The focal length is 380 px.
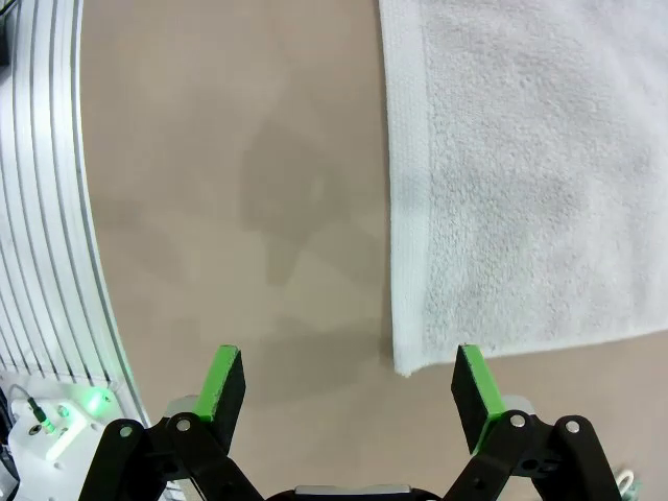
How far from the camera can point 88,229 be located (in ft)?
1.002

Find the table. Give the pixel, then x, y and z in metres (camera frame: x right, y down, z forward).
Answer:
(209,125), at (-0.055, -0.057, 0.152)

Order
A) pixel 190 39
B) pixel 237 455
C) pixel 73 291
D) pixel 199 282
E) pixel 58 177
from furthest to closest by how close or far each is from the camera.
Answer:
pixel 73 291, pixel 58 177, pixel 237 455, pixel 199 282, pixel 190 39

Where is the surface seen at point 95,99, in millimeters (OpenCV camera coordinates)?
(-115, -76, 146)

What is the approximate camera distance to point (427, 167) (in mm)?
157

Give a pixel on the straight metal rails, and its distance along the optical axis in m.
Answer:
(42, 209), 0.298 m

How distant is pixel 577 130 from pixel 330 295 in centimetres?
14.5

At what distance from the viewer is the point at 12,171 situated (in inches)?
11.24

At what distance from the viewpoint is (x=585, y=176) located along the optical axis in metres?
0.157

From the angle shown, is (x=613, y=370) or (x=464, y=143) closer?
(x=464, y=143)

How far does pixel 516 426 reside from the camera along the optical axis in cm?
8.7

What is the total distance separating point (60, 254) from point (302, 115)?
1.035 ft

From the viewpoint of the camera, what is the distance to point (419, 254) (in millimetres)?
169

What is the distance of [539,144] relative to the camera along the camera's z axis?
15.3 cm

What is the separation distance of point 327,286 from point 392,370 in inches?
2.27

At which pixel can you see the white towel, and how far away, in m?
(522, 177), 0.158 m

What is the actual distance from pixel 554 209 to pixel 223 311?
169 mm

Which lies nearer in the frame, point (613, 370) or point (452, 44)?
point (452, 44)

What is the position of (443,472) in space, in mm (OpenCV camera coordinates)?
(71, 142, 216)

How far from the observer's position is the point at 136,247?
0.169 metres
